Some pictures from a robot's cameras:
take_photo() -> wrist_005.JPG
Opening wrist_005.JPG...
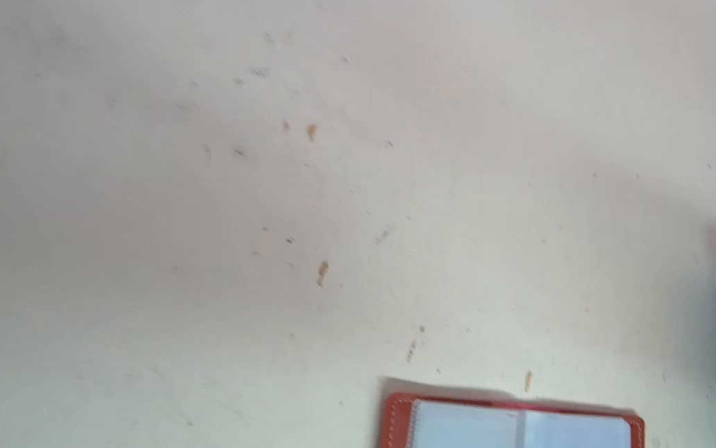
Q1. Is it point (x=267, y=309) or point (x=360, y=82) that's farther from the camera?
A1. Point (x=360, y=82).

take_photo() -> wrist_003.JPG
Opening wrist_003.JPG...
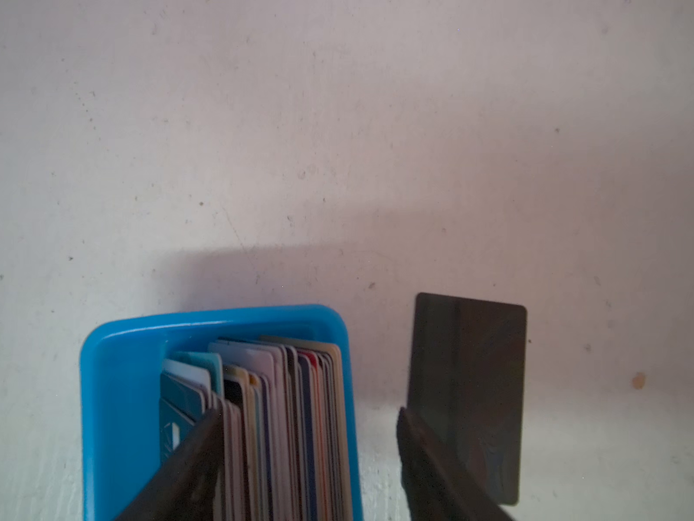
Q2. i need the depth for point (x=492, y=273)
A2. Somewhere near 0.156 m.

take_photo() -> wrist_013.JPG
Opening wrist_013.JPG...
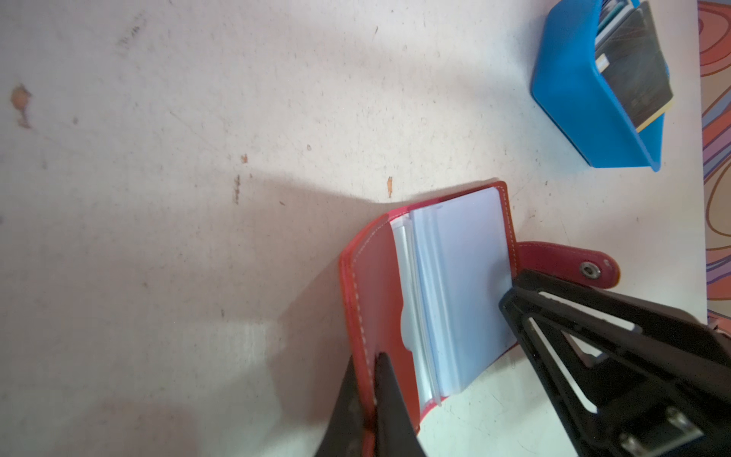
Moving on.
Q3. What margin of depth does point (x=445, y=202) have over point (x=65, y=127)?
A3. Point (x=445, y=202) is farther by 0.060 m.

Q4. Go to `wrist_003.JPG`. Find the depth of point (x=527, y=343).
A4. Estimated at 0.154 m.

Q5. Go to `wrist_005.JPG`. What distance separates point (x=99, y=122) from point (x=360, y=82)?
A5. About 0.118 m.

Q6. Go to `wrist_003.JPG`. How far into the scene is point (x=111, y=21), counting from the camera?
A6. 0.143 m from the camera.

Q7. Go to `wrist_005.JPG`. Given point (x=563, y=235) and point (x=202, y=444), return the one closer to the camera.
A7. That's point (x=202, y=444).

